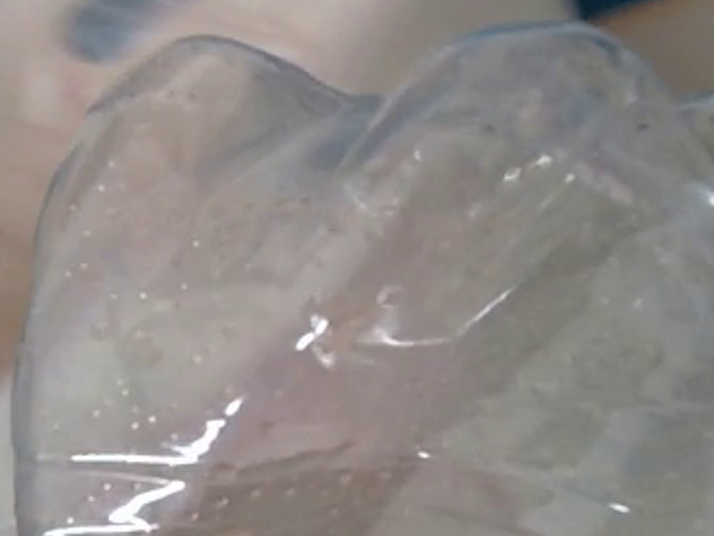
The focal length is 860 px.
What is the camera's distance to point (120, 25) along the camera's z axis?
370 mm

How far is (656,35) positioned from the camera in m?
0.404

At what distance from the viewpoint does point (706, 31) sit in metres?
0.398

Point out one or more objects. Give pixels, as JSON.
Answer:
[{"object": "held bottle", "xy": [410, 465]}]

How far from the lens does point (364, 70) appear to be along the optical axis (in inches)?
15.33

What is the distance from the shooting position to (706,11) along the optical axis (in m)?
0.390

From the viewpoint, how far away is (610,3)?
396 mm

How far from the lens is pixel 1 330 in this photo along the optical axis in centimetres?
33.9

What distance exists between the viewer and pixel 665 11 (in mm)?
394
